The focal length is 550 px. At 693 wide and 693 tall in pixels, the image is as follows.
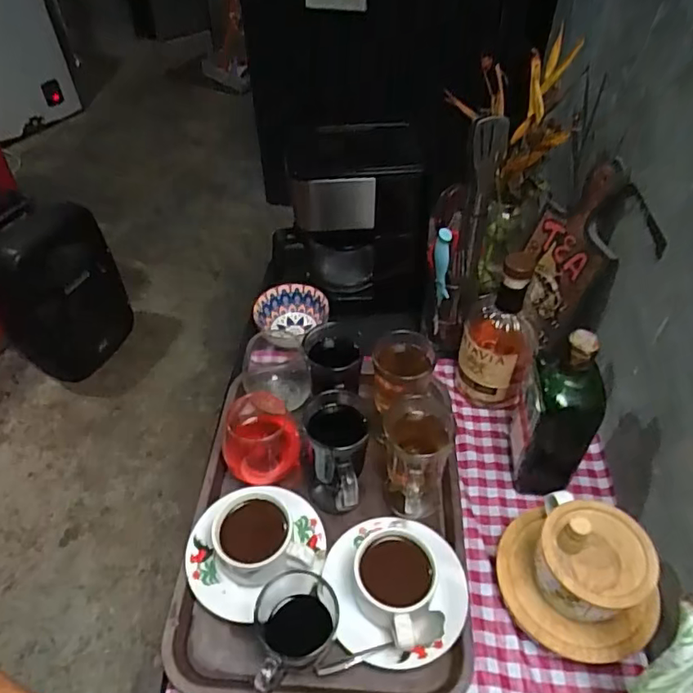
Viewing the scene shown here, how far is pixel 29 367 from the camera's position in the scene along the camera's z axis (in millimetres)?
1560

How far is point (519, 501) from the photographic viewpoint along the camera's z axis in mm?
651

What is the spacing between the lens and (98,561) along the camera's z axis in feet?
4.171

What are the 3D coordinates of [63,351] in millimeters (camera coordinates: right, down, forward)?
(-816, 15, 1577)

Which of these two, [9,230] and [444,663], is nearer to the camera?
[444,663]

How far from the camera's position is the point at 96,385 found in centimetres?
158.0

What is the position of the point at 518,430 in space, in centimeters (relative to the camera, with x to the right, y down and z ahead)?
(21.4, 10.4, 68.2)

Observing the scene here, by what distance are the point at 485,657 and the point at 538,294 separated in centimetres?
46.8

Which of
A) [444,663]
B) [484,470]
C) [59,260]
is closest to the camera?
[444,663]

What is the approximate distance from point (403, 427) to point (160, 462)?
0.995 meters

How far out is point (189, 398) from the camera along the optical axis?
5.121ft

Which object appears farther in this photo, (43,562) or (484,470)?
(43,562)

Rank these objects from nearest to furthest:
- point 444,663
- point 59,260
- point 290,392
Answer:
point 444,663
point 290,392
point 59,260

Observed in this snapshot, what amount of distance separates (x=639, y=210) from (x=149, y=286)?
1529 millimetres

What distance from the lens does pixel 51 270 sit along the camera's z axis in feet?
4.690

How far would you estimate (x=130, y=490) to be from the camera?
1.379m

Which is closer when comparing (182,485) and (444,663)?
(444,663)

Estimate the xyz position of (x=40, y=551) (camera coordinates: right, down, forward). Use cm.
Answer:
(-72.0, 48.1, 128.8)

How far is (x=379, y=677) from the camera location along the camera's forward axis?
52.0 cm

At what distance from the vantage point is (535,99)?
729 millimetres

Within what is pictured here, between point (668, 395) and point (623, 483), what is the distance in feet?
0.440

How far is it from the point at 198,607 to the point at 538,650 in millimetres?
344

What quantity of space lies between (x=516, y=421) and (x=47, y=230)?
1.268 meters
